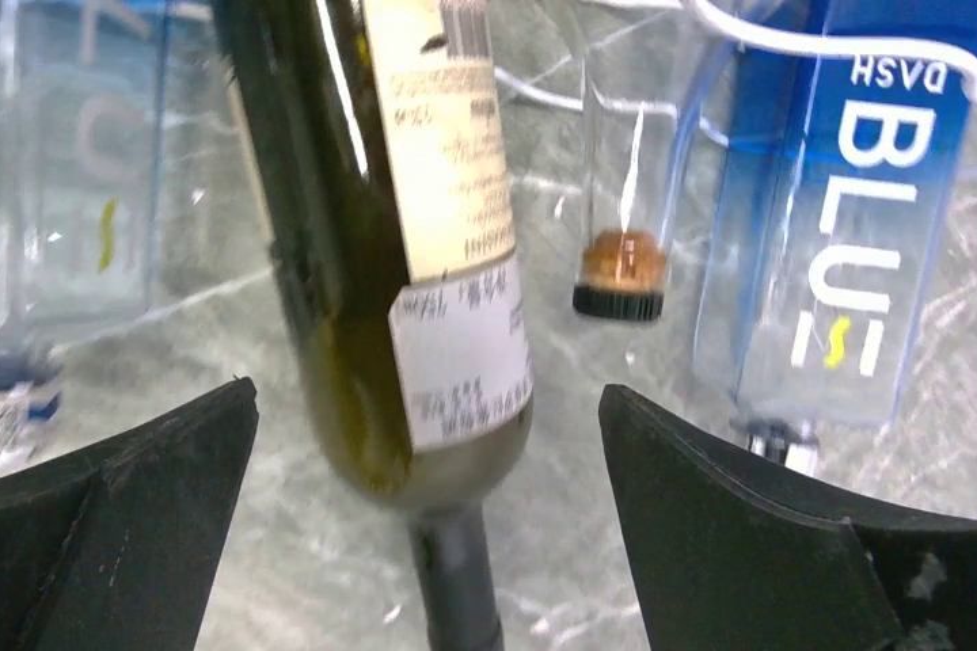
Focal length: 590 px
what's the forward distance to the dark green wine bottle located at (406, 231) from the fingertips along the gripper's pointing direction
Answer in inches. ~1.2 in
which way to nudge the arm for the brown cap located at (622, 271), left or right right
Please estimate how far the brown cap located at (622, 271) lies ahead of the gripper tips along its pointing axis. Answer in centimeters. ~4.8 cm
